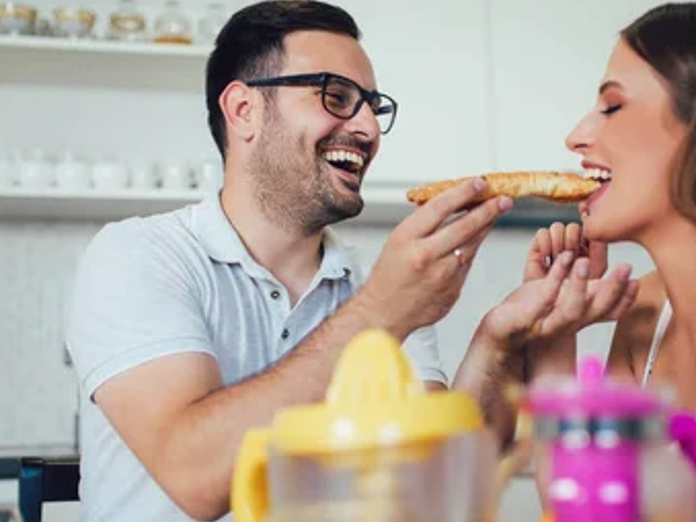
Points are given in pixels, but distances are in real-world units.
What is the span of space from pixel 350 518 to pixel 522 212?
107 inches

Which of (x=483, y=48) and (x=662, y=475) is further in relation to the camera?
(x=483, y=48)

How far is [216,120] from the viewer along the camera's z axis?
2.16 m

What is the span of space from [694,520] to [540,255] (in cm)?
95

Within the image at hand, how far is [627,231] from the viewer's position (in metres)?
1.42

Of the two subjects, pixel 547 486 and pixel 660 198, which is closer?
pixel 547 486

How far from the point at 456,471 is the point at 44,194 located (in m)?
2.30

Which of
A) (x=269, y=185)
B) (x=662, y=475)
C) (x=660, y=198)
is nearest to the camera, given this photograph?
(x=662, y=475)

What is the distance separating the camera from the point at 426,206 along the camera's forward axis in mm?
1441

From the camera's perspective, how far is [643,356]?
1632 mm

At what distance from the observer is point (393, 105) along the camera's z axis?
6.67ft

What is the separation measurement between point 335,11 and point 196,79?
107 centimetres

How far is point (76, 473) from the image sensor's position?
5.22ft

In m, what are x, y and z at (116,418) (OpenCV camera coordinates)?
(-0.30, 0.20, 1.52)

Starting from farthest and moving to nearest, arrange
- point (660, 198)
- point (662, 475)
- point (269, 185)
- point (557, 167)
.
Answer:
1. point (557, 167)
2. point (269, 185)
3. point (660, 198)
4. point (662, 475)

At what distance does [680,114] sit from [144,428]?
2.48 ft

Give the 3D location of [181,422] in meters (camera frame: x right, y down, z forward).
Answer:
(-0.20, 0.19, 1.41)

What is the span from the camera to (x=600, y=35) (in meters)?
3.14

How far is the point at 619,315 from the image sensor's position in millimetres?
1620

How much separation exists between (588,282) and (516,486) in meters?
0.49

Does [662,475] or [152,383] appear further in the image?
[152,383]

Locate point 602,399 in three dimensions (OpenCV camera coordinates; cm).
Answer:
(14, 8, 63)

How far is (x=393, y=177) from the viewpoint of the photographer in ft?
9.79
